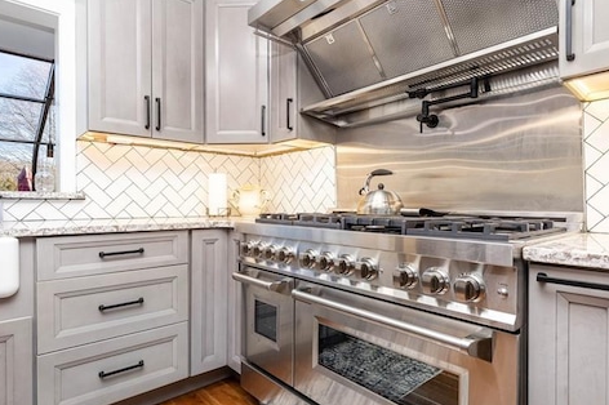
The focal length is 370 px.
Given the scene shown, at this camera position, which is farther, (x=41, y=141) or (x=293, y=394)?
(x=41, y=141)

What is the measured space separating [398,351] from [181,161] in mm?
1985

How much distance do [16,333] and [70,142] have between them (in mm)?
1131

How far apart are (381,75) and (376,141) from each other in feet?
1.19

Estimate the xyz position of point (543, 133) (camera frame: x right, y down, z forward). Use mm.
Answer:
(992, -283, 1538)

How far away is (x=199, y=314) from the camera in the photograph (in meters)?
2.06

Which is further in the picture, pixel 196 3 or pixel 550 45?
pixel 196 3

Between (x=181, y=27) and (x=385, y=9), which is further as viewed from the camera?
(x=181, y=27)

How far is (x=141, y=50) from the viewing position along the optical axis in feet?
7.01

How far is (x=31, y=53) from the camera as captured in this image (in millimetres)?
2622

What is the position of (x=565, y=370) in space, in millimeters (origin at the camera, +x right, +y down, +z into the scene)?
(667, 431, 923)

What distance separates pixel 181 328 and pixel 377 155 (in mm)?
1457

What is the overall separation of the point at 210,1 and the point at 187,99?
0.63 meters

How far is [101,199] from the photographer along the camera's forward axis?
231cm

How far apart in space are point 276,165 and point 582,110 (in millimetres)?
1912

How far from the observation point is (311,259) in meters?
1.54

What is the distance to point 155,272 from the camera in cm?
191

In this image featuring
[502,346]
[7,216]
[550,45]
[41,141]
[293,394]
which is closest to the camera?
[502,346]

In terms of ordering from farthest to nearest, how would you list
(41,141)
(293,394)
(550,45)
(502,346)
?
(41,141)
(293,394)
(550,45)
(502,346)

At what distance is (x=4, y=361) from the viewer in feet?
4.97

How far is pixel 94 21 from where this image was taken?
200 cm

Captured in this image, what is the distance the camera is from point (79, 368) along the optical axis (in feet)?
5.56

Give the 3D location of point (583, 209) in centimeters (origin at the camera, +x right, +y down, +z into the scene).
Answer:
(108, 3, 141)
